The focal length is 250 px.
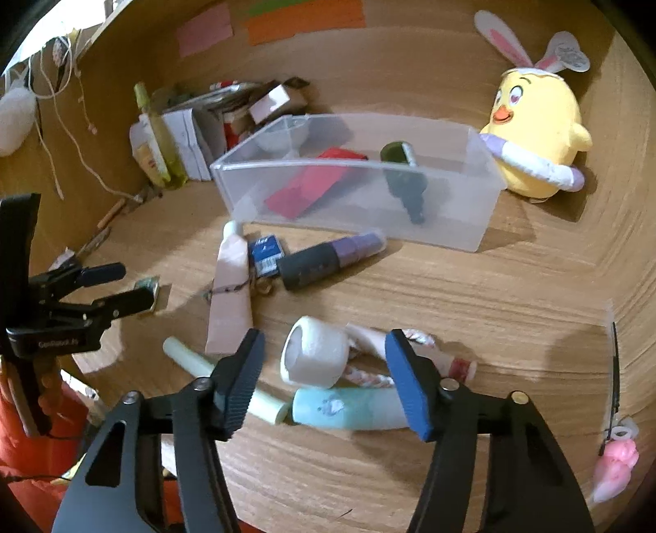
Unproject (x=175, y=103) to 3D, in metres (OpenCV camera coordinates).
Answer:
(-0.319, -0.362, 0.382)

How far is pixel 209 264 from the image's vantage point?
23.4cm

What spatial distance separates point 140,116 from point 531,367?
573 mm

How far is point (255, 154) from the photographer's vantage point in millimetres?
268

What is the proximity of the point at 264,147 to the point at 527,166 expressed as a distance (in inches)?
11.86

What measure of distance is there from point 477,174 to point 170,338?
32.2 cm

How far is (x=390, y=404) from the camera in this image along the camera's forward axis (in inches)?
4.63

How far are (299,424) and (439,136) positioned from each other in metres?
0.332

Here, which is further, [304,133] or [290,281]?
[304,133]

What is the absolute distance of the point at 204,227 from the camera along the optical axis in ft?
0.925

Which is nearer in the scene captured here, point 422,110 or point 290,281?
point 290,281

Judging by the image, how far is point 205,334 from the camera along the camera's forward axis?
0.180 metres

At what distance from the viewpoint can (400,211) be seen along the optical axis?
19.6cm

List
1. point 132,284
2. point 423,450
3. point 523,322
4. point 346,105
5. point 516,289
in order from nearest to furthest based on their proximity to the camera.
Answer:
point 423,450 → point 523,322 → point 516,289 → point 132,284 → point 346,105

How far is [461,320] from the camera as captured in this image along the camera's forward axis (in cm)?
16.0

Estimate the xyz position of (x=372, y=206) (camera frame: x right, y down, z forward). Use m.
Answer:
(0.040, -0.054, 0.203)

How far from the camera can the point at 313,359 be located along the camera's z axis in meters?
0.121

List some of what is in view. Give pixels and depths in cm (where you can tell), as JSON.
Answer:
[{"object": "twisted pink-and-white cord", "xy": [369, 379]}, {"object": "red flat pack", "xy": [311, 189], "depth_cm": 20.7}, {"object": "dark green bottle", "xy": [404, 181], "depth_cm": 17.2}]
